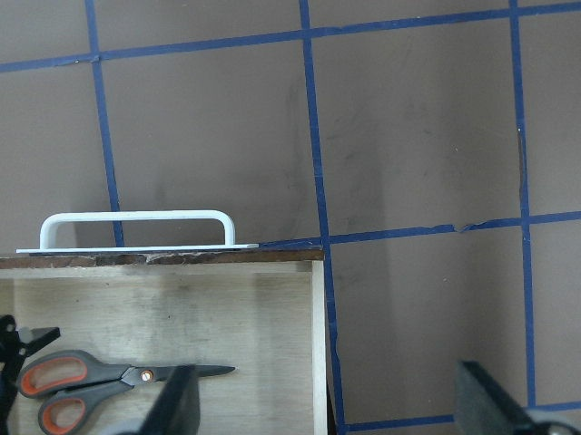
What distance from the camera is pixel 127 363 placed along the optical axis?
1.290 ft

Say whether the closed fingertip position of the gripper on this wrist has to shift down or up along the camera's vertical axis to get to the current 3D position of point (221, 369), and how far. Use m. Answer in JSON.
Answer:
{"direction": "down", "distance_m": 0.083}

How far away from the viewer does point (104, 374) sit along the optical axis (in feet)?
1.258

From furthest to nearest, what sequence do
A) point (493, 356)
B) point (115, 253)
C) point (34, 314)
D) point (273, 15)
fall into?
point (493, 356) > point (273, 15) > point (34, 314) > point (115, 253)

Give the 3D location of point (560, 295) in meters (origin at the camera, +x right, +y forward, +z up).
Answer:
(0.323, 0.509, -0.099)

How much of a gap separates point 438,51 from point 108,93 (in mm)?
386

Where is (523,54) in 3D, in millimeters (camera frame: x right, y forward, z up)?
(264, 484, 186)

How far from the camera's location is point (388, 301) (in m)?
0.510

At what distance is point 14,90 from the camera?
487 millimetres

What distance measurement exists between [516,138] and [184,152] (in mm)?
390

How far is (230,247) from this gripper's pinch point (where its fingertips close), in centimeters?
20.2

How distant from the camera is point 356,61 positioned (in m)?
0.485

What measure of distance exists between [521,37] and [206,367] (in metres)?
0.497

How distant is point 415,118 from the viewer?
19.31 inches

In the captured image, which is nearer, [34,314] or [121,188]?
[34,314]

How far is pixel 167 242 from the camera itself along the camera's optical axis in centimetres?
50.4

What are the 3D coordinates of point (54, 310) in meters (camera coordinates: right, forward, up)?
(-0.226, 0.392, -0.090)

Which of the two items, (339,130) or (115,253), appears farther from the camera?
(339,130)

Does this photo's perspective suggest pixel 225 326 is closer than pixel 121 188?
Yes

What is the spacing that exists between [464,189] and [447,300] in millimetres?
135

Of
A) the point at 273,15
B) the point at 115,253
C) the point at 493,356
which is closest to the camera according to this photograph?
the point at 115,253

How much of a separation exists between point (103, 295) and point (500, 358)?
46.2 cm

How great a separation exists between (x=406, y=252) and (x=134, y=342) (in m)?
0.314

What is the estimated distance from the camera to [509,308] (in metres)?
0.511

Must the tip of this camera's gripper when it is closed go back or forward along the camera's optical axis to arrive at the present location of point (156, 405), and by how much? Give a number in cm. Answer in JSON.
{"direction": "back", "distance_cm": 4.2}

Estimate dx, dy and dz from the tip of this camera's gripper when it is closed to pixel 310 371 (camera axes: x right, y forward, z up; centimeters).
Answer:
(0.2, 23.3, -8.6)

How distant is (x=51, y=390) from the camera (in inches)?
15.04
